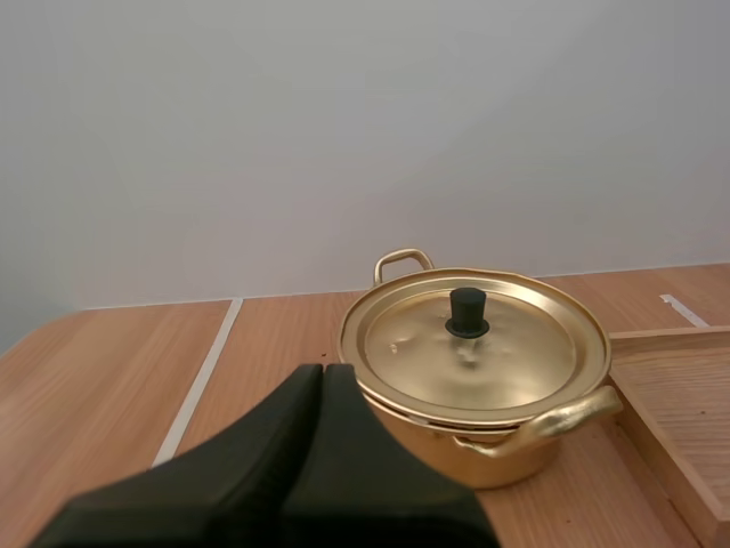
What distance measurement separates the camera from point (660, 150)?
439mm

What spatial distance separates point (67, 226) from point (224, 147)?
194 mm

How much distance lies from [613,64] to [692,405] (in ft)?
0.983

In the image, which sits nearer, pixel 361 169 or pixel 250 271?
pixel 361 169

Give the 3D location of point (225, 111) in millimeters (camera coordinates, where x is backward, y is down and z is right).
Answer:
(-414, -150, -138)

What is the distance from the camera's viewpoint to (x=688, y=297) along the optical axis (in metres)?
0.440

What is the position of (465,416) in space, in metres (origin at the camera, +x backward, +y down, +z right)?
(-0.221, 0.072, 0.047)

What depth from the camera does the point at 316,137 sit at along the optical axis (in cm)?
42.7

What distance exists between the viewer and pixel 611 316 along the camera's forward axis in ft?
1.375

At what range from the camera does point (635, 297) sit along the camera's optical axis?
0.447 m

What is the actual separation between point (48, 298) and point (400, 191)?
0.417 metres

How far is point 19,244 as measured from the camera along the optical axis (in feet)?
1.544

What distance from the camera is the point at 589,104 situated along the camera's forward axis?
41.8cm

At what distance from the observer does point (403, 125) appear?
0.423m

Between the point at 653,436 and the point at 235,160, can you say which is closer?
the point at 653,436

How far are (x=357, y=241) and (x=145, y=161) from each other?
0.739 ft

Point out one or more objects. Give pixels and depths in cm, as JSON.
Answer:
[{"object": "black knob", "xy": [467, 309], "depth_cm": 27.2}]

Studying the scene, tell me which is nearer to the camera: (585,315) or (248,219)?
(585,315)
